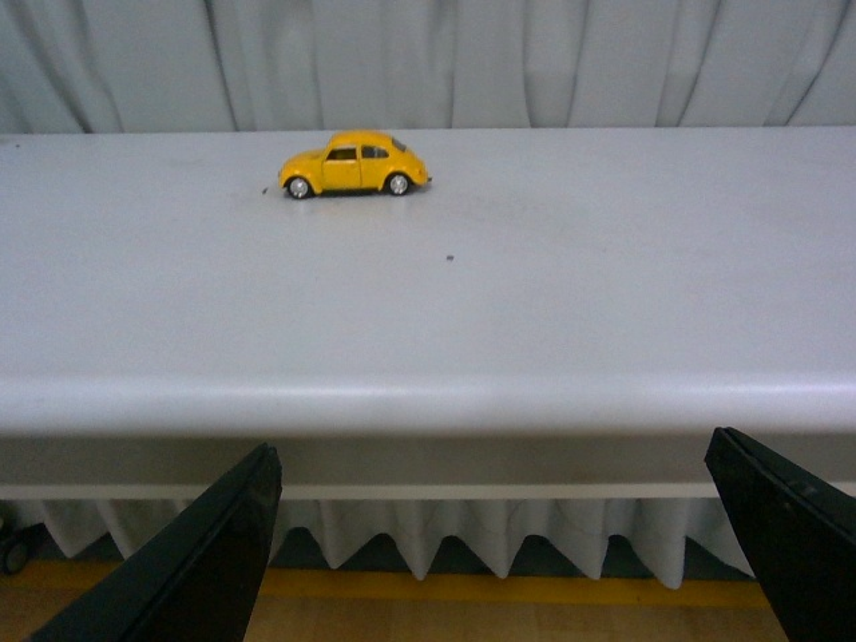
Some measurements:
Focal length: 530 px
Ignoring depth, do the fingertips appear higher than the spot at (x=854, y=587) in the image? Yes.
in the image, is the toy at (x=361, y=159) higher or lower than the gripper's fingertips Higher.
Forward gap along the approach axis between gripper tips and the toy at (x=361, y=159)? 36.4cm.
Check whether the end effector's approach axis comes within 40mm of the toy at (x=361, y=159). No.
